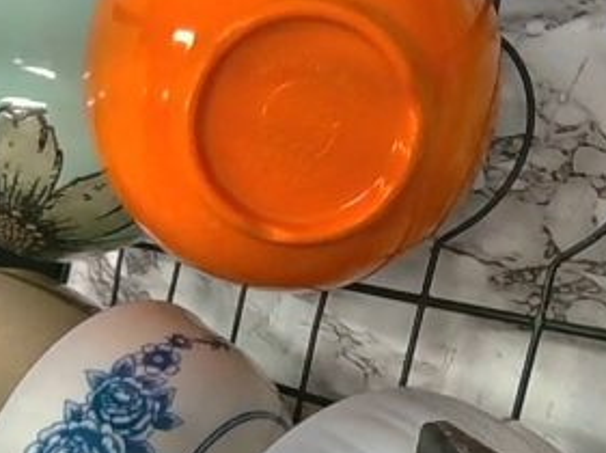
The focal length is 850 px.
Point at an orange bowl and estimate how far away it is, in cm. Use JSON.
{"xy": [294, 46], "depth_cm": 18.5}
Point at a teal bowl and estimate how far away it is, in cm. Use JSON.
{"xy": [7, 46], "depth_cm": 24.3}
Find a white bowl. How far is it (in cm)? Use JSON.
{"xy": [117, 445], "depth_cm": 20.3}
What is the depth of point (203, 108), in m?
0.191
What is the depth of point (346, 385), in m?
0.287
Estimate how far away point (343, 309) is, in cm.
29.0
